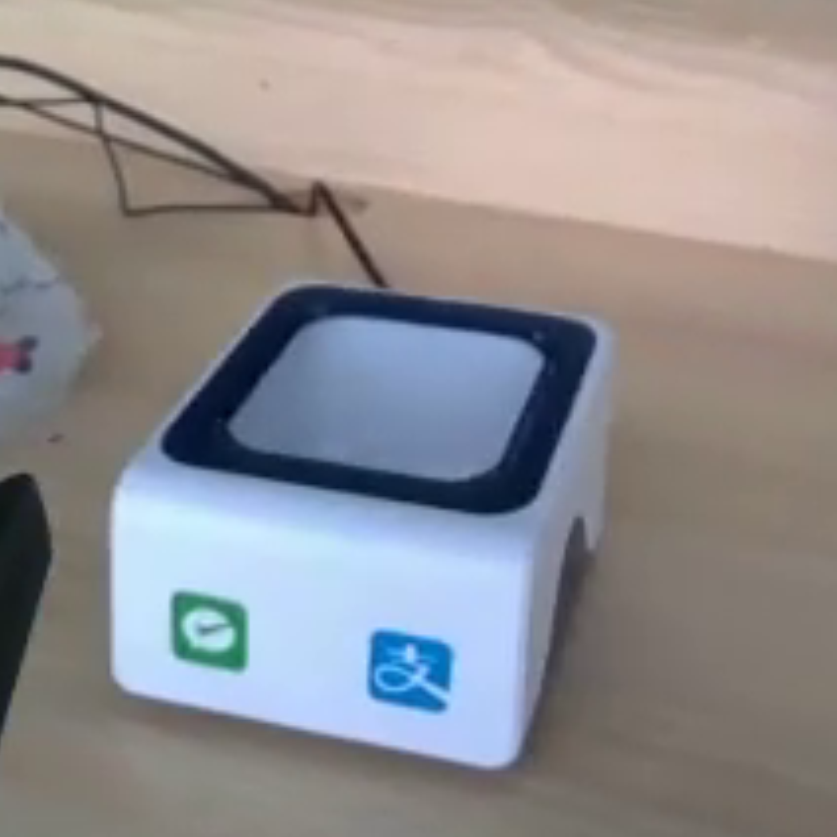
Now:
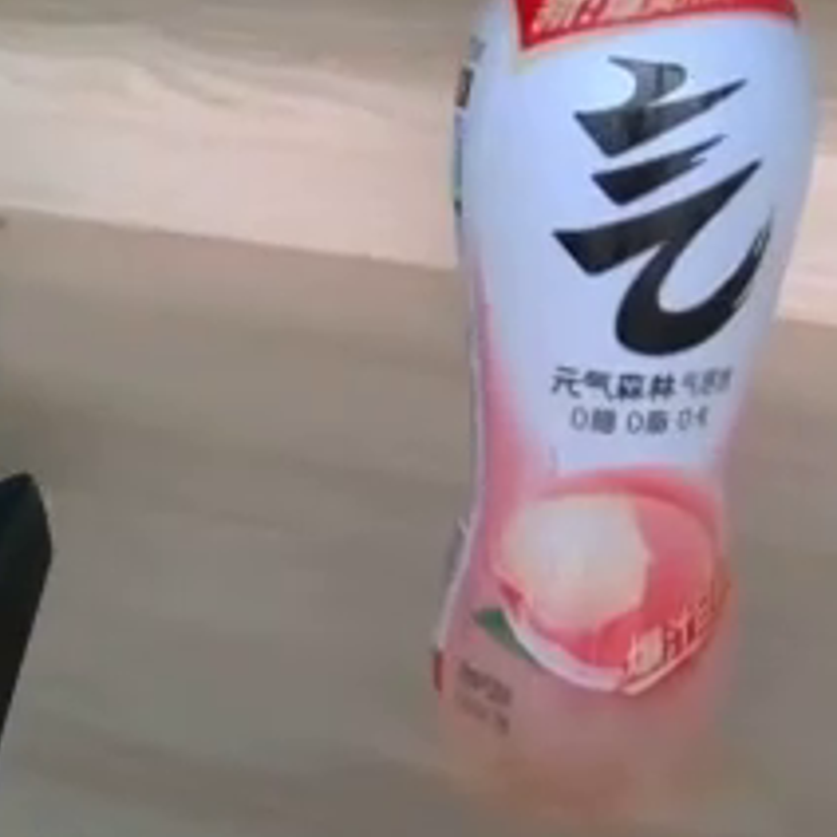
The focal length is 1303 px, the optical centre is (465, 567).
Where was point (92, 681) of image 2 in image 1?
[820, 749]
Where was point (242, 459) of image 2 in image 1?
[802, 484]
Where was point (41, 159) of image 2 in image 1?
[406, 135]
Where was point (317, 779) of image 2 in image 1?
out of view
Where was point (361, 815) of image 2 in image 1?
out of view
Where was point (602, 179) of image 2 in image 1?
out of view
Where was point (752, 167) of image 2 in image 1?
out of view
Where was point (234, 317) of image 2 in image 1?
[683, 316]
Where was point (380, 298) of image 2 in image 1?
[825, 298]
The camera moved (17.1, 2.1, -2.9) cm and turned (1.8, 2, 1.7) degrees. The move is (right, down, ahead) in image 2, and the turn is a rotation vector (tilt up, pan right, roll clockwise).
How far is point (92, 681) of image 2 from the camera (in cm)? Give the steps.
Match in image 1: (820, 749)
Lens distortion: small
Without the rotation = (820, 749) rotated by (-1.8, -2, -1.7) degrees = (779, 779)
Disparity in x = 779 - 92 = 687 px
Pixels from centre = 779 - 465 = 314 px
Depth = (focal length * move right - pixels from centre * move ahead) / disparity = (1303 * 17.1 - 314 * (-2.9)) / 687 = (22281.3 - (-910.6)) / 687 = 23191.9 / 687 = 33.8 cm
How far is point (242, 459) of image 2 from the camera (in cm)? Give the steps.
Match in image 1: (802, 484)
Lens distortion: small
Without the rotation = (802, 484) rotated by (-1.8, -2, -1.7) degrees = (751, 516)
Disparity in x = 751 - 242 = 509 px
Pixels from centre = 751 - 465 = 286 px
Depth = (focal length * move right - pixels from centre * move ahead) / disparity = (1303 * 17.1 - 286 * (-2.9)) / 509 = (22281.3 - (-829.4)) / 509 = 23110.7 / 509 = 45.4 cm
